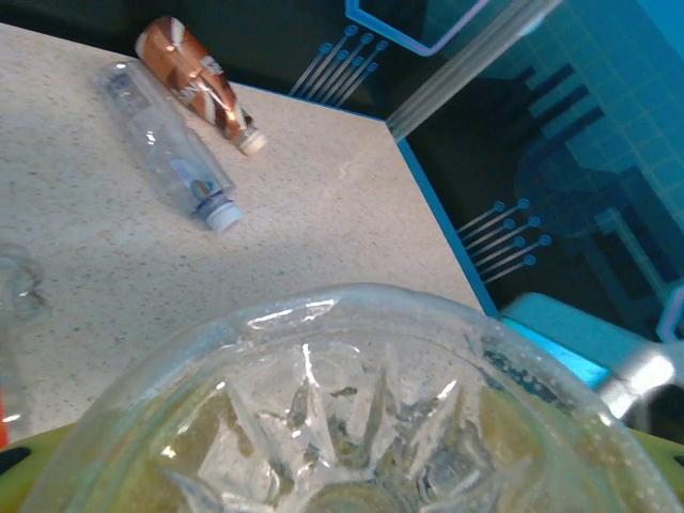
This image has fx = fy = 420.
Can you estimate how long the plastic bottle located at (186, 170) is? 0.183 m.
